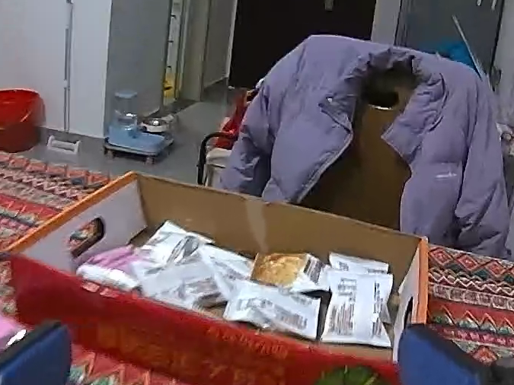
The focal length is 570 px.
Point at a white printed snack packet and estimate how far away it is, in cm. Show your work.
Pixel: (270, 307)
Edges: (231, 298), (318, 319)
Size in the image = √((318 - 231)² + (319 - 298)²) = 89 px
Physical size ≈ 8.1 cm
Depth = focal length × physical size / size in the image = 570 × 8.1 / 89 = 51.9 cm
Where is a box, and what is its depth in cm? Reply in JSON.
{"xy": [232, 359], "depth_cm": 39.3}
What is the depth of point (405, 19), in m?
2.845
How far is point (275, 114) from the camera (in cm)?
135.9
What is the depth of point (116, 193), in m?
0.591
